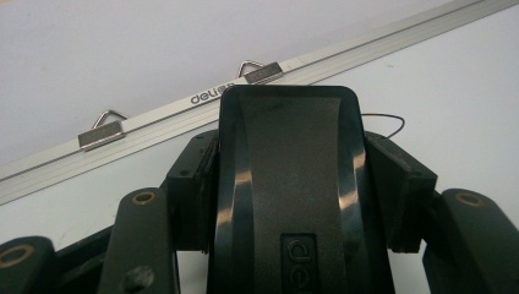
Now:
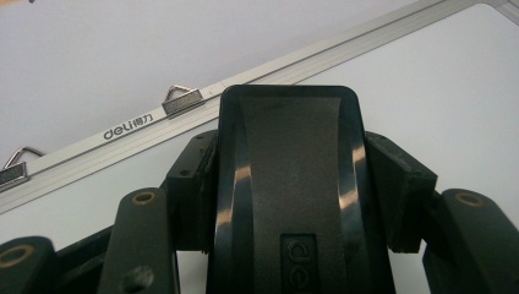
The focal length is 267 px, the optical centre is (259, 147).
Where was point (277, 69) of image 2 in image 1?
[349, 48]
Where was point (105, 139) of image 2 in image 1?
[194, 103]
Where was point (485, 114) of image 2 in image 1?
out of view
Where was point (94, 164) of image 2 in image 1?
[184, 125]
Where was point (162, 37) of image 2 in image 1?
[230, 16]
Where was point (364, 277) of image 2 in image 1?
on the gripper
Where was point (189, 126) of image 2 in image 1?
hidden
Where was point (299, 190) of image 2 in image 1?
moved
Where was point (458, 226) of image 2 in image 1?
on the gripper
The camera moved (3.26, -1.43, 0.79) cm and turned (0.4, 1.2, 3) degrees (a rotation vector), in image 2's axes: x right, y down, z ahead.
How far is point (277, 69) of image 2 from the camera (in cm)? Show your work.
In image 1: (349, 48)
Lens distortion: small
With the camera's turn undone = (349, 48) rotated by (-0.4, -1.2, -3) degrees = (337, 46)
Disparity in x = 337 - 277 = 60 px
Pixels from centre = 337 - 259 = 78 px
Depth = (focal length * move right - pixels from centre * move ahead) / disparity = (267 * 3.26 - 78 * 0.79) / 60 = (870.42 - 61.62) / 60 = 808.8 / 60 = 13.5 cm
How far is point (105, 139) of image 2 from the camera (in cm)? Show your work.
In image 1: (194, 103)
Lens distortion: small
With the camera's turn undone = (194, 103) rotated by (-0.4, -1.2, -3) degrees = (186, 108)
Disparity in x = 186 - 105 = 81 px
Pixels from centre = 186 - 259 = -73 px
Depth = (focal length * move right - pixels from centre * move ahead) / disparity = (267 * 3.26 - (-73) * 0.79) / 81 = (870.42 - (-57.67)) / 81 = 928.09 / 81 = 11.5 cm
